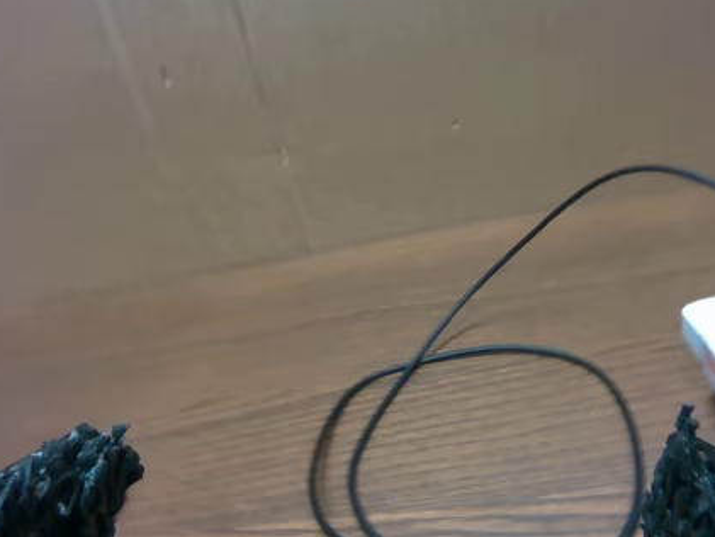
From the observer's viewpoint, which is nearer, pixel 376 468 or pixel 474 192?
pixel 376 468

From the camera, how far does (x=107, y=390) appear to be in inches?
19.71

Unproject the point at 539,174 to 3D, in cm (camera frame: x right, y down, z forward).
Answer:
(19.8, -10.3, 58.6)

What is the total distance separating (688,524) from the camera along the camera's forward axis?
8.3 cm

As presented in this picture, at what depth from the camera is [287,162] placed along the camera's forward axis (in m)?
0.619

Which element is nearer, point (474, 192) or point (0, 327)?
point (474, 192)

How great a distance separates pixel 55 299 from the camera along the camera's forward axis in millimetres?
730

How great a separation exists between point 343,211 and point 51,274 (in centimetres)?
39.2

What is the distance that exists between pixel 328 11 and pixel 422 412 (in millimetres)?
399

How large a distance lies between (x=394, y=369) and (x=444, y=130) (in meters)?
0.284

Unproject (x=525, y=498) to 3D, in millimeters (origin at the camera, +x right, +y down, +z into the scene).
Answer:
(90, 123, 292)

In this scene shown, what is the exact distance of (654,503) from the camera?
0.312 feet

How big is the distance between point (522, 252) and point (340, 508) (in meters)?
0.310

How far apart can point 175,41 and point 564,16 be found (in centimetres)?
39.4

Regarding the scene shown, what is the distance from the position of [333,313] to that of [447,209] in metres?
0.192

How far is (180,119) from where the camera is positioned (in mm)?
613

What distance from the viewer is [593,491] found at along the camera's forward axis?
11.16 inches

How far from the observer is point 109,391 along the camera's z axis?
0.497 m

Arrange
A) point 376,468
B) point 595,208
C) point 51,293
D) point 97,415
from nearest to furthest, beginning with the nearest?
1. point 376,468
2. point 97,415
3. point 595,208
4. point 51,293

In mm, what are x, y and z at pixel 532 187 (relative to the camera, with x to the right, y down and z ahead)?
(193, -89, 593)

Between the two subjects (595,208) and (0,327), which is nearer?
(595,208)

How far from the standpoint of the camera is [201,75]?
589 mm

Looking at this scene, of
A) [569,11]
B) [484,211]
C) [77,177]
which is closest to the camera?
[569,11]
